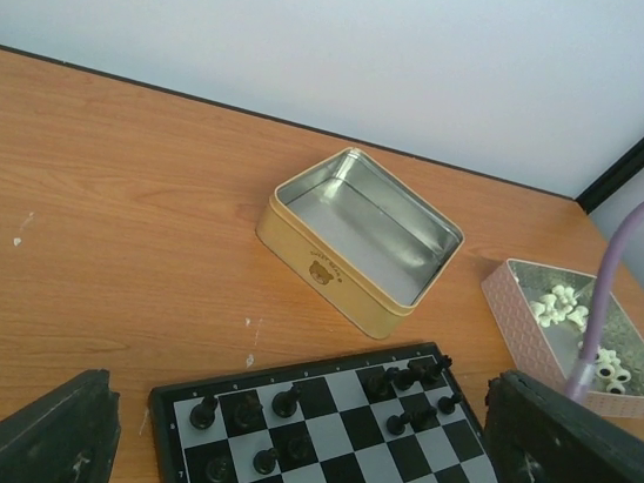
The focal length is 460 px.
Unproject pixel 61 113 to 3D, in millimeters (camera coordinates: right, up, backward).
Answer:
(-289, 142, -490)

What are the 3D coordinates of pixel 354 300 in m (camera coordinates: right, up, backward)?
(0.031, -0.057, -0.452)

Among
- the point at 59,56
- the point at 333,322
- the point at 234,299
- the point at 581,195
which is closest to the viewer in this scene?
the point at 234,299

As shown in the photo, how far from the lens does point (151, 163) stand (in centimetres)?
49.7

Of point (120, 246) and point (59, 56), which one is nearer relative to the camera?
point (120, 246)

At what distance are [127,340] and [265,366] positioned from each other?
11.5 cm

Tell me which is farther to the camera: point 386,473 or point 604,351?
point 604,351

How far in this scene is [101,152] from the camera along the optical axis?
47.8 cm

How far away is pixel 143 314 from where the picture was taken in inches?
14.80

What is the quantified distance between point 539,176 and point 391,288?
0.538 meters

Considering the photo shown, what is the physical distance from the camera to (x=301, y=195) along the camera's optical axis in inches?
22.02

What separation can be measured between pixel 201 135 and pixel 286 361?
1.024 feet

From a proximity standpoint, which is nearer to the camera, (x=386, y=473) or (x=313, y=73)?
(x=386, y=473)

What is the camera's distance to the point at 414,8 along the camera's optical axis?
24.01 inches

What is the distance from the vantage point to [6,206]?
386 mm

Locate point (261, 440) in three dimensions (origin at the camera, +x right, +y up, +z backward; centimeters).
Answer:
(-4.4, -14.4, -33.2)

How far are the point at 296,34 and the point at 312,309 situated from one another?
37.8 cm

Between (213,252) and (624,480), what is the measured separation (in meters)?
0.419

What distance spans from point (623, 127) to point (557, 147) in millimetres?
115

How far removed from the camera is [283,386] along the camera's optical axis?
1.212 ft

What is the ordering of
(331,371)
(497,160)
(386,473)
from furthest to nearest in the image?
1. (497,160)
2. (331,371)
3. (386,473)

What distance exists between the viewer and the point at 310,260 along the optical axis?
0.461 m

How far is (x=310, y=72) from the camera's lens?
25.78 inches
